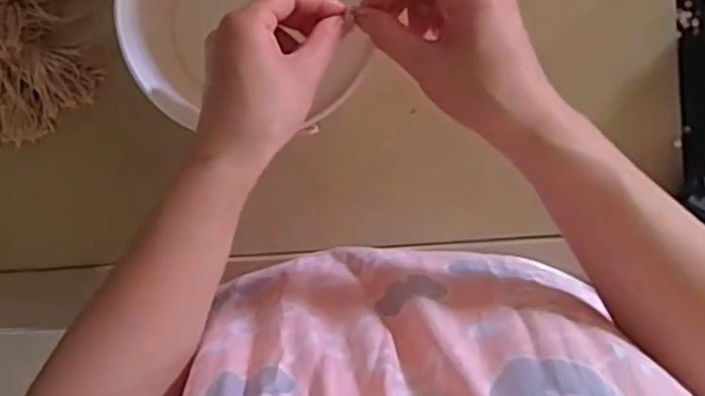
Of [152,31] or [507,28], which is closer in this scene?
[507,28]

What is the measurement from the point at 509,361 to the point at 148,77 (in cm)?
26.0

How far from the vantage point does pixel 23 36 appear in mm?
502

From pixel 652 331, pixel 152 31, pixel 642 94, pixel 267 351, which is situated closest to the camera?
pixel 267 351

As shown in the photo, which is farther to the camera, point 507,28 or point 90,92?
point 90,92

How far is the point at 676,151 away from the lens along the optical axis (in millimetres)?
601

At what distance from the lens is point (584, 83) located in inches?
22.89

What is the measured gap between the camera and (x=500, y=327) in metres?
0.392

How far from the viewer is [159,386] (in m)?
0.375

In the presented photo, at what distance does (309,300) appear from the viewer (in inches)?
17.44

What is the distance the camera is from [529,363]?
14.11 inches

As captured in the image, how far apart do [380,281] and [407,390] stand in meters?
0.117

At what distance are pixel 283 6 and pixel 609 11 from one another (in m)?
0.295

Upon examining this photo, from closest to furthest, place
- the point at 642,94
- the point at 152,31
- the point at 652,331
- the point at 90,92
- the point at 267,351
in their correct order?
the point at 267,351 < the point at 652,331 < the point at 152,31 < the point at 90,92 < the point at 642,94

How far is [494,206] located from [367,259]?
0.635 feet

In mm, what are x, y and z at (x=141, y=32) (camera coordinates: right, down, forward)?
(-146, -115, 459)

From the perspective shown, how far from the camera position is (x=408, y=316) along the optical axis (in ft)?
1.345

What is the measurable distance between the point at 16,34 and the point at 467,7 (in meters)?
0.338

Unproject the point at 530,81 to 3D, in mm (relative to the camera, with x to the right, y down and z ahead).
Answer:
(89, -62, 386)

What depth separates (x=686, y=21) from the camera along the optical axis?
1.939 ft

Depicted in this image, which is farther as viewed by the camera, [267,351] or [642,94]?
[642,94]

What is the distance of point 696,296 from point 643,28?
0.858 ft

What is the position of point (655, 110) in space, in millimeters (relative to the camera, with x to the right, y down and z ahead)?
(225, -70, 595)
